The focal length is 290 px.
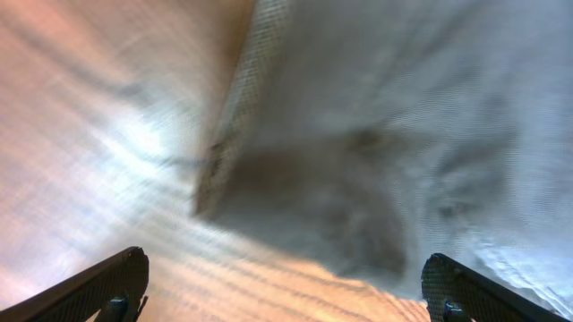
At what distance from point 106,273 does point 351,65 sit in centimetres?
9.4

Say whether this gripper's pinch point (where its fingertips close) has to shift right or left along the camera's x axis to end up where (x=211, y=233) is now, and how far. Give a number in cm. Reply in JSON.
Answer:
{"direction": "left", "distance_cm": 3.2}

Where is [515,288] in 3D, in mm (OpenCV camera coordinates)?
(113, 63, 142)

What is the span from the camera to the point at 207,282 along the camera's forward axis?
0.459 ft

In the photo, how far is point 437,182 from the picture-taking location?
0.382 feet

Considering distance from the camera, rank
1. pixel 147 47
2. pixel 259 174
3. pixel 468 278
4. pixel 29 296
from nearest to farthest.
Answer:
pixel 468 278 < pixel 147 47 < pixel 259 174 < pixel 29 296

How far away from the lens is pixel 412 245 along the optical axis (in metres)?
0.130

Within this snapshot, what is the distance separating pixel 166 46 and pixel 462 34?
3.80 inches

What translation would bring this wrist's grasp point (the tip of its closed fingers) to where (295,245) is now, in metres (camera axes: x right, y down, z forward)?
(0.004, 0.004, 0.035)

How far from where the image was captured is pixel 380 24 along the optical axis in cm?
9.2

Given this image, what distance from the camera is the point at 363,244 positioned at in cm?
13.0

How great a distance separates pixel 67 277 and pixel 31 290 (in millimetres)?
22

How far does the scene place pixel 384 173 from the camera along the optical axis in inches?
4.51

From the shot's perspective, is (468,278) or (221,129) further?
(221,129)

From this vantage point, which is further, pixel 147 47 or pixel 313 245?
pixel 313 245

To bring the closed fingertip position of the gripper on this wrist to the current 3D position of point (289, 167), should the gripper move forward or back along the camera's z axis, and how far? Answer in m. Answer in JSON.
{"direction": "forward", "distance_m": 0.018}

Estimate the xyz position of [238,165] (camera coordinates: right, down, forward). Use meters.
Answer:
(-0.019, 0.001, 0.113)

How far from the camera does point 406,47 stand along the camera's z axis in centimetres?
9.5

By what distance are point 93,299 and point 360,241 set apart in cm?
9.9

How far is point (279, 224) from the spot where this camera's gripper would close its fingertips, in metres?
0.031

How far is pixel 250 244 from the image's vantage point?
13.0 centimetres

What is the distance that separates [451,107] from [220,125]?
8.3 cm

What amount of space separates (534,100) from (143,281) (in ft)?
0.488

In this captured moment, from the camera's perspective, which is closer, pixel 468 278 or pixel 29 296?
pixel 468 278

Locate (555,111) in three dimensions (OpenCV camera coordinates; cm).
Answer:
(9.7, -1.8, 10.4)

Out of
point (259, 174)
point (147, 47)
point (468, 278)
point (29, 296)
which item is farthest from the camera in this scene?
point (29, 296)

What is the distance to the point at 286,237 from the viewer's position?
128mm
